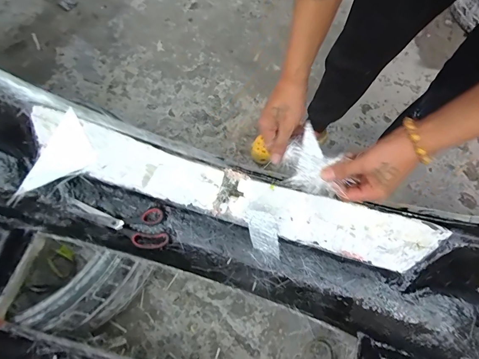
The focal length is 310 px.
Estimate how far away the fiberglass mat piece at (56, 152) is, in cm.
65.8
